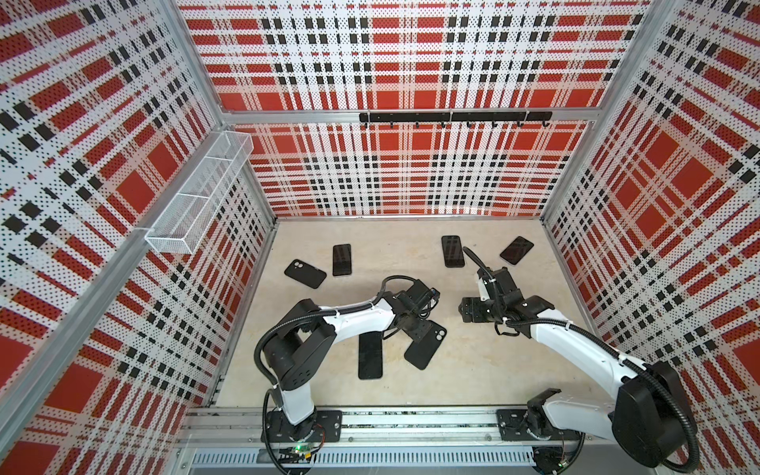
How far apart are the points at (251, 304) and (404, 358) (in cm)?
54.8
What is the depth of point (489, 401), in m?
0.790
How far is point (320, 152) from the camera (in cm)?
104.1
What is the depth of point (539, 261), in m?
1.081
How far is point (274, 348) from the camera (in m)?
0.484
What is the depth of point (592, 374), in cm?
48.2
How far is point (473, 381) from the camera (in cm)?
83.5
